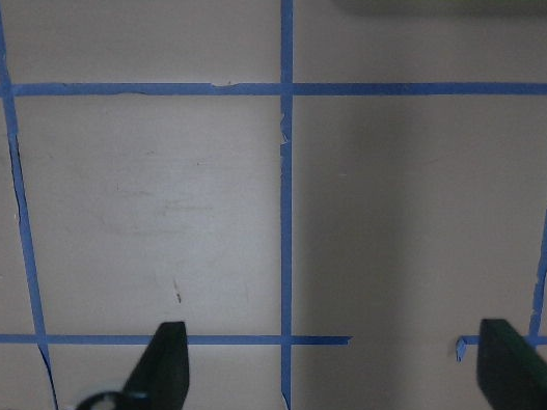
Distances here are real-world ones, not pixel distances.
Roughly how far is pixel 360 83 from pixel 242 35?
10.5 cm

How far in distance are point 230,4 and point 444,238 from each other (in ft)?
0.898

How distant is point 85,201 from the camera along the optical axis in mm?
444

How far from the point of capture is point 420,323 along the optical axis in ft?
1.506

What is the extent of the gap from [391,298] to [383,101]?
183mm

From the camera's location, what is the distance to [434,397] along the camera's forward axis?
0.478 m

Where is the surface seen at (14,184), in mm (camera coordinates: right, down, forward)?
(-231, -18, 444)

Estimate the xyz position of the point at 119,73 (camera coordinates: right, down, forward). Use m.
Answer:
(-0.128, -0.110, 0.415)

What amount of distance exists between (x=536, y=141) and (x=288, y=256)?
240 mm

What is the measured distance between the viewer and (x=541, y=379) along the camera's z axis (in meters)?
0.105

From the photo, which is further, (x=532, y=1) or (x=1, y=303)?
(x=1, y=303)

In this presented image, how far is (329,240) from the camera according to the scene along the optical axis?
0.443 metres

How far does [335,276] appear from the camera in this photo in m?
0.451

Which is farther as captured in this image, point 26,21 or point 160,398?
point 26,21

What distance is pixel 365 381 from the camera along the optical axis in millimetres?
478

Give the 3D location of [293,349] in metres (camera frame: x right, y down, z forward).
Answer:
(0.019, 0.141, 0.472)

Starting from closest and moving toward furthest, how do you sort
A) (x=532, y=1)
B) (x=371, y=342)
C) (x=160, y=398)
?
1. (x=160, y=398)
2. (x=532, y=1)
3. (x=371, y=342)

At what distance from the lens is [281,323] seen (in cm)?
46.5

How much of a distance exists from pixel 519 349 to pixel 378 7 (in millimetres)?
338

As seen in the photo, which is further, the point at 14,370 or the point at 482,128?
the point at 14,370

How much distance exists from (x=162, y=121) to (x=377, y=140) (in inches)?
7.30

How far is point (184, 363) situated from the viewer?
14.1cm

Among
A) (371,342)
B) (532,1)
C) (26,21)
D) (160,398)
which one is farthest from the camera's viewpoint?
(371,342)
